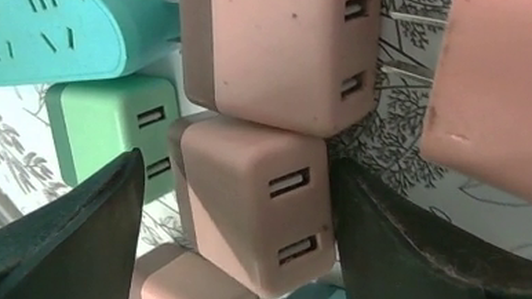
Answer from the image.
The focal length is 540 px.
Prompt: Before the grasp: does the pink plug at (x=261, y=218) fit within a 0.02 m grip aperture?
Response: no

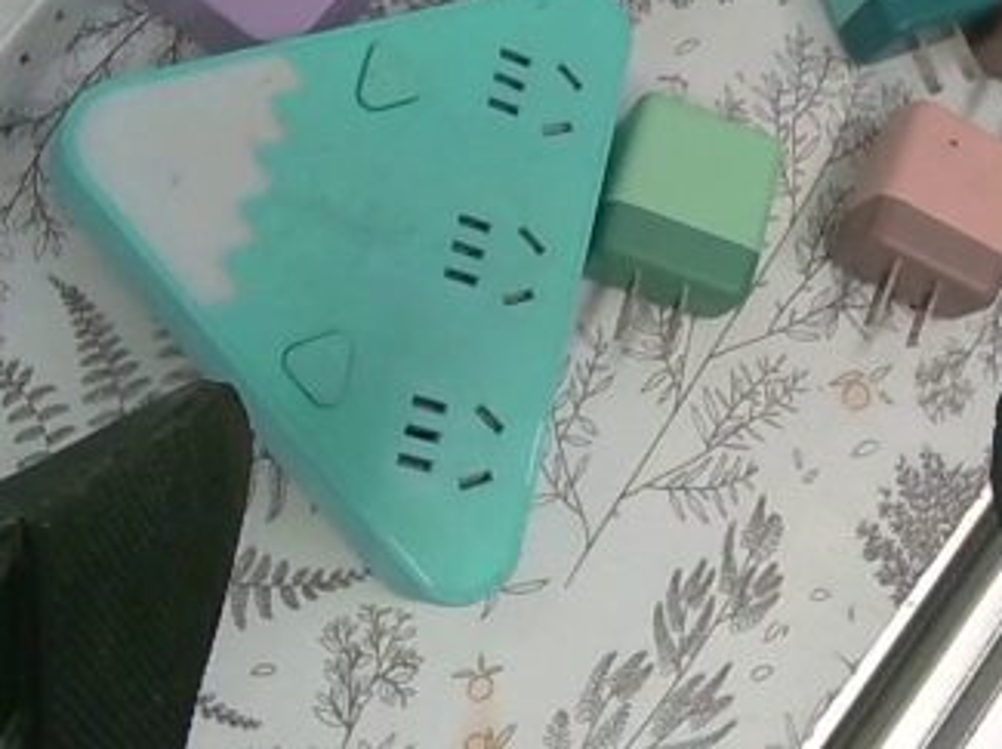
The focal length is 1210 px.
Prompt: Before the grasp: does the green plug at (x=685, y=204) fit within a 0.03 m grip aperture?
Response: no

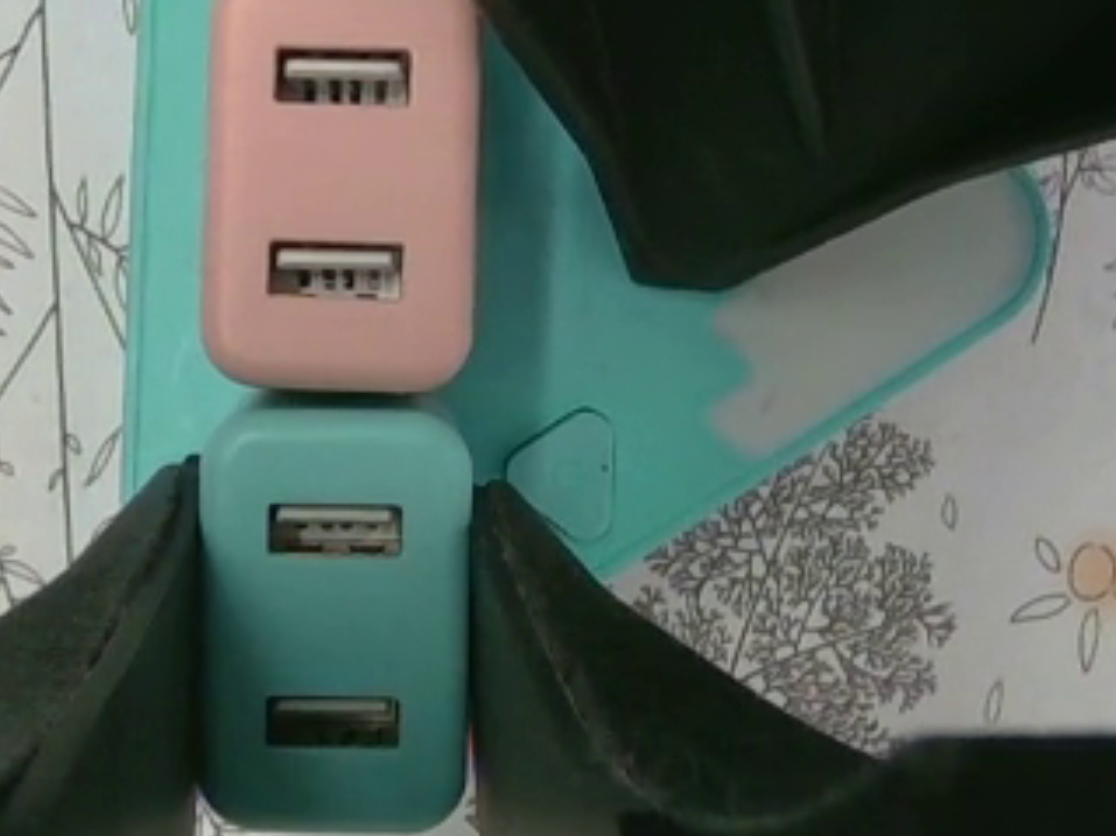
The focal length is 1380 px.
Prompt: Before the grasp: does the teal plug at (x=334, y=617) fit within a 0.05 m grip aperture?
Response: yes

